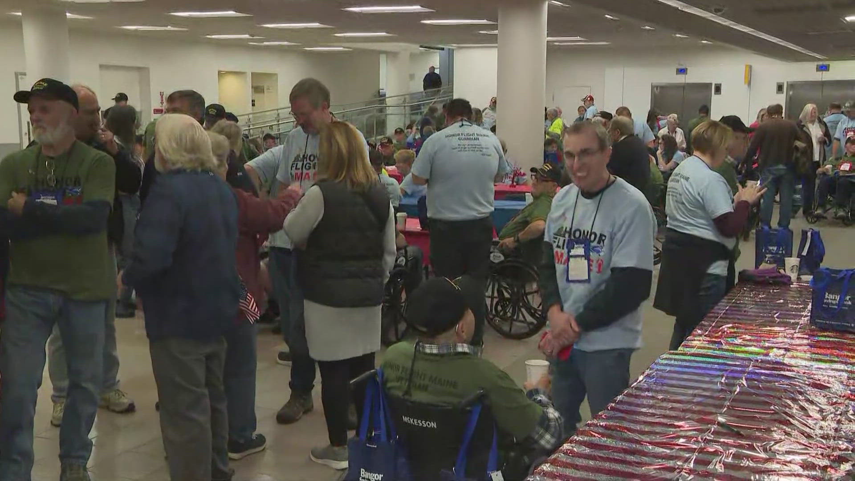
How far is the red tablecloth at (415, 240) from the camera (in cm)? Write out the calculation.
Opposite edges: (398, 225), (429, 264)
Actual size ≈ 36.3 cm
Apparent size = √((429 - 398)² + (264 - 225)²) = 50 px
Focal length ≈ 840 px
Distance from the camera = focal length × actual size / apparent size = 840 × 36.3 / 50 = 609.8 cm
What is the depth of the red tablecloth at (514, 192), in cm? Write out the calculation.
Opposite edges: (494, 191), (529, 192)
Actual size ≈ 36.7 cm
Apparent size = √((529 - 494)² + (192 - 191)²) = 35 px
Distance from the camera = focal length × actual size / apparent size = 840 × 36.7 / 35 = 880.8 cm
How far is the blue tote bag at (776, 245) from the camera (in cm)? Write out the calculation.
Opposite edges: (779, 227), (779, 268)
Actual size ≈ 22.2 cm
Apparent size = 268 - 227 = 41 px
Distance from the camera = focal length × actual size / apparent size = 840 × 22.2 / 41 = 454.8 cm
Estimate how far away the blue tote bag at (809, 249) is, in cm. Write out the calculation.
Opposite edges: (814, 229), (806, 275)
Actual size ≈ 24.8 cm
Apparent size = √((814 - 806)² + (275 - 229)²) = 47 px
Distance from the camera = focal length × actual size / apparent size = 840 × 24.8 / 47 = 443.2 cm
